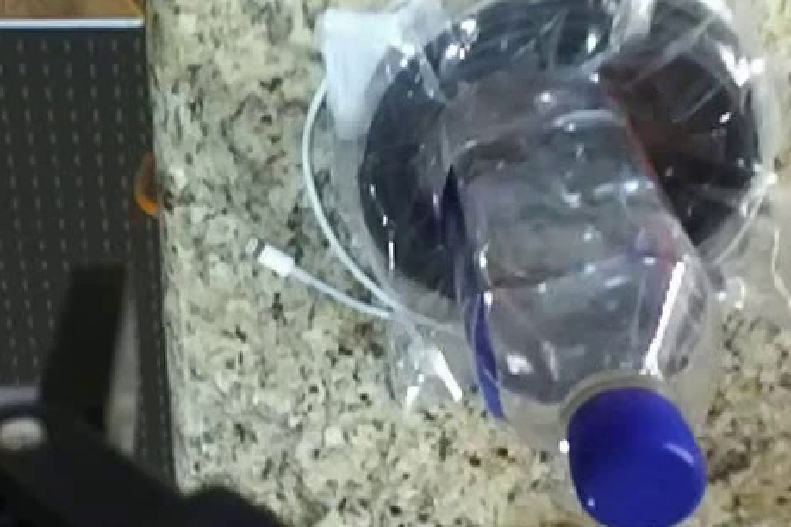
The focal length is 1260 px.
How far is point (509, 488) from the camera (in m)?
0.525
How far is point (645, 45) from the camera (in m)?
0.400
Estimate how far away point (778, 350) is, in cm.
48.6
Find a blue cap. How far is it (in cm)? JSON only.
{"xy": [633, 450], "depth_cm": 29.1}
